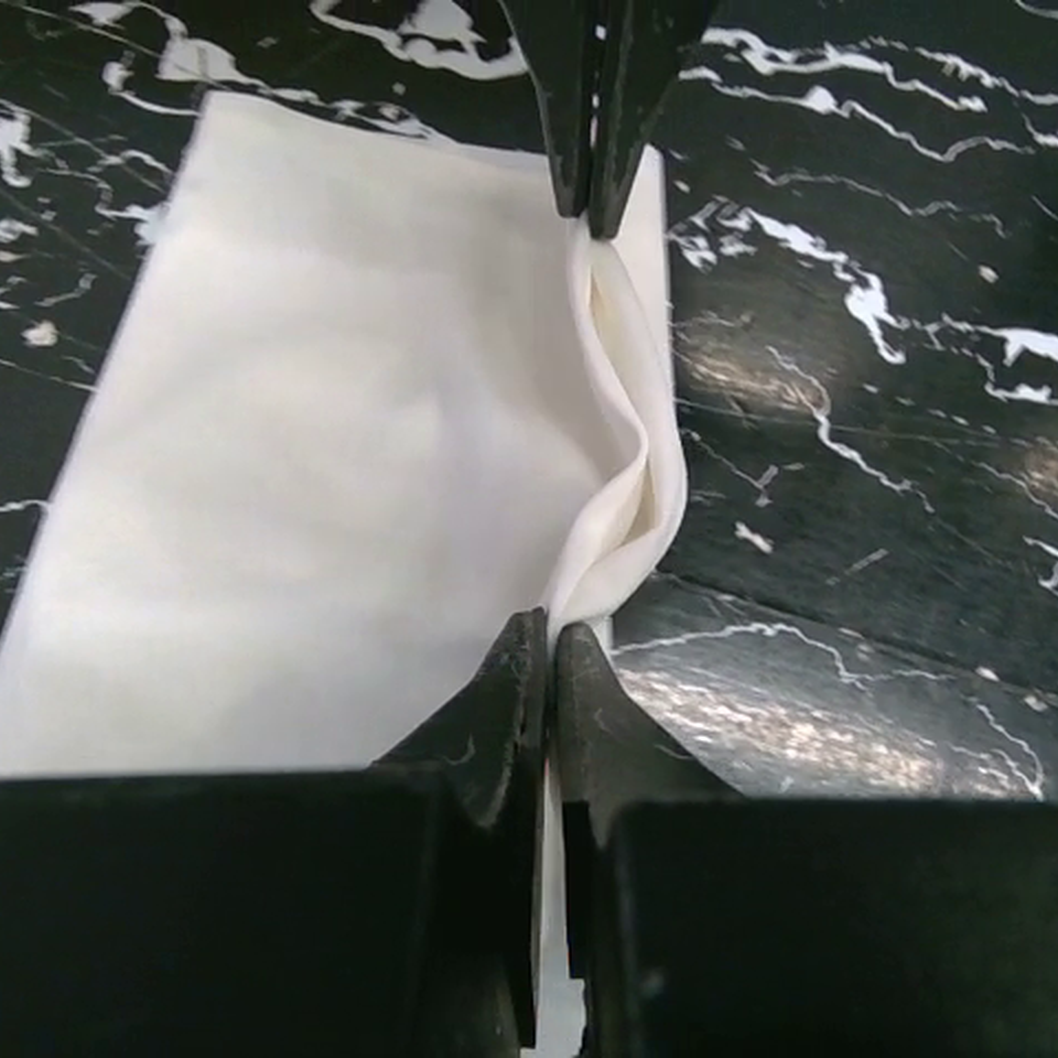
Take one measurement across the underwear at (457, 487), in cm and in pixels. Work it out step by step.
Physical span ≈ 13.1 cm
Endpoints: (76, 438), (682, 516)
Span in the image = √((682 − 76)² + (516 − 438)²) = 611 px
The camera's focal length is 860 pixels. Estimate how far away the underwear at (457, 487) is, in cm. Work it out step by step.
Depth = focal length × physical span / span in the image = 860 × 13.1 / 611 = 18.4 cm
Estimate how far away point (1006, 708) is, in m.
0.17
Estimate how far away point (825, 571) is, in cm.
18.1
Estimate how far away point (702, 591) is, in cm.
17.9
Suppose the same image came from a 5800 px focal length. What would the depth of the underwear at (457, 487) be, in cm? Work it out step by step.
Depth = focal length × physical span / span in the image = 5800 × 13.1 / 611 = 124.4 cm
